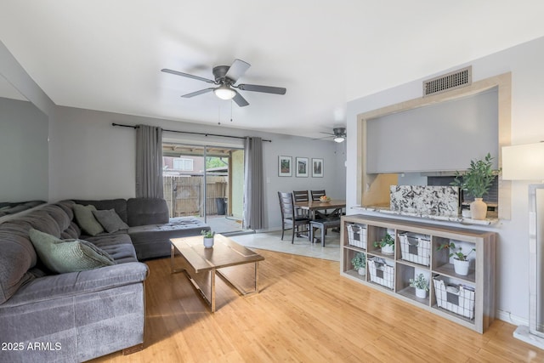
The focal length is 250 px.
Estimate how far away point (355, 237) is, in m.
3.10
